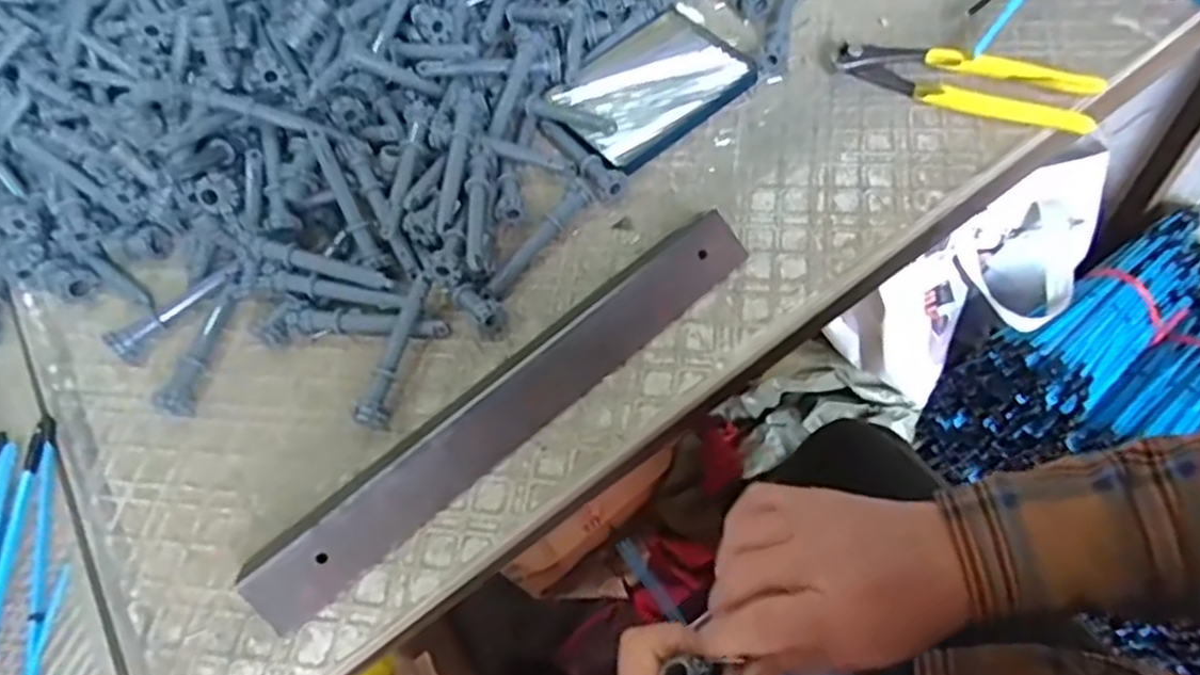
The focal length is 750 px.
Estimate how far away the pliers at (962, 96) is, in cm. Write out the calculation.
Edges: (834, 49), (1099, 96)
Real size across the view ≈ 17.5 cm
Apparent size = √((1099 - 834)² + (96 - 49)²) = 269 px
Depth = focal length × real size / apparent size = 750 × 17.5 / 269 = 48.8 cm
